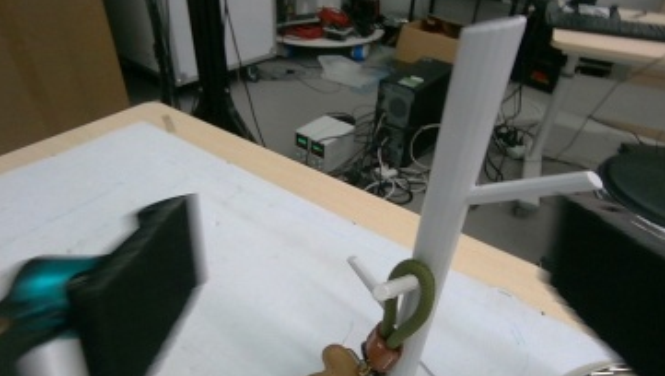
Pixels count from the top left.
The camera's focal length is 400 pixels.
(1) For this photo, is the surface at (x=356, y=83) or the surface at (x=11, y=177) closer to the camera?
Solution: I'd say the surface at (x=11, y=177).
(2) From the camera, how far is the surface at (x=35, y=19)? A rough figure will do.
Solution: The camera is 1.5 m from the surface at (x=35, y=19).
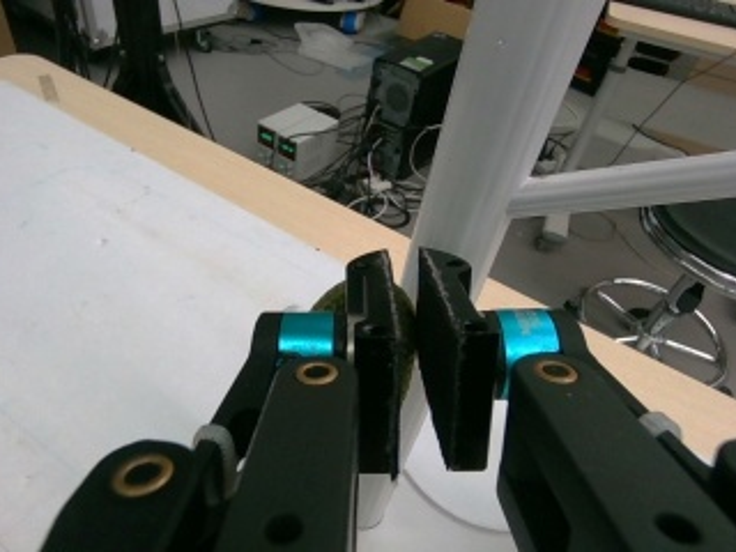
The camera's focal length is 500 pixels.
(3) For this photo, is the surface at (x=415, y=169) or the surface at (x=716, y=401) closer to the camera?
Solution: I'd say the surface at (x=716, y=401).
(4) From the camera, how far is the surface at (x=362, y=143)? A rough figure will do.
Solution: The camera is 1.6 m from the surface at (x=362, y=143).
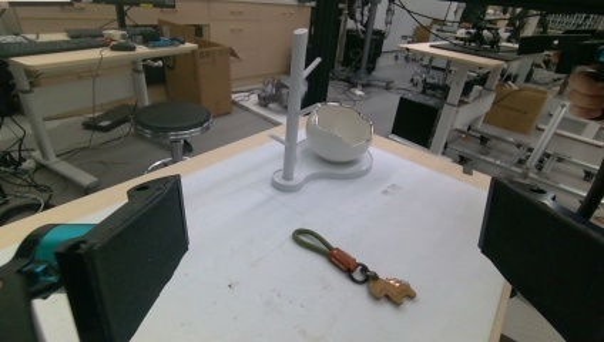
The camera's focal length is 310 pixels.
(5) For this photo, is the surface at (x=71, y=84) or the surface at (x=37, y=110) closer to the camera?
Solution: I'd say the surface at (x=37, y=110).
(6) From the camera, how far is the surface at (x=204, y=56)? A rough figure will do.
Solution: The camera is 2.2 m from the surface at (x=204, y=56).
